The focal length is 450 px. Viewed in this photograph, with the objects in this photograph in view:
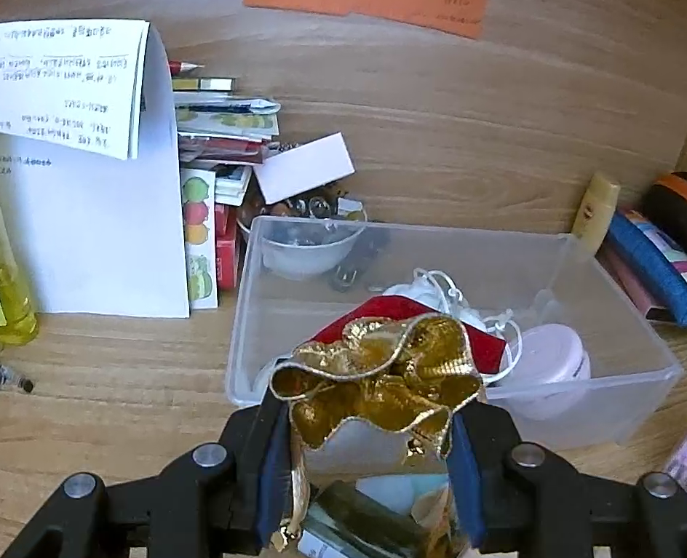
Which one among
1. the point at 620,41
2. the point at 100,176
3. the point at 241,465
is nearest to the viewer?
the point at 241,465

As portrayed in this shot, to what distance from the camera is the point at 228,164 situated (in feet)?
1.002

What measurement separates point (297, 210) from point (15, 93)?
22.2cm

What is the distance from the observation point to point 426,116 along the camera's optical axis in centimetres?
38.7

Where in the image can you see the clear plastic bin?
(626, 312)

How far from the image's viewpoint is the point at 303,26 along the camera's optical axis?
0.326 m

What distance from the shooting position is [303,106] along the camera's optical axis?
0.368 m

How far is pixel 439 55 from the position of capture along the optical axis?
354mm

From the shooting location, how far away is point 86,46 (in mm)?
169

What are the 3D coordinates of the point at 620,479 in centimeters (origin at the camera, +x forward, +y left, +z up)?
(23.1, -17.9, -13.5)

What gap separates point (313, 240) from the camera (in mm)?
324

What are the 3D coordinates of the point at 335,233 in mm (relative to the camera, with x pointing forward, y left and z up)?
(319, 6, 33)

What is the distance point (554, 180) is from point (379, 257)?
9.71 inches

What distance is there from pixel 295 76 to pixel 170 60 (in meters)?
0.109

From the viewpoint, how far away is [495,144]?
0.411 meters

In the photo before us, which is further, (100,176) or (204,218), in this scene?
(204,218)

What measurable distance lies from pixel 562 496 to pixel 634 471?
0.251 meters

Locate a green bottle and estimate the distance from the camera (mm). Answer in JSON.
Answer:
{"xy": [364, 537], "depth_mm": 170}

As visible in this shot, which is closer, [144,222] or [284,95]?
[144,222]
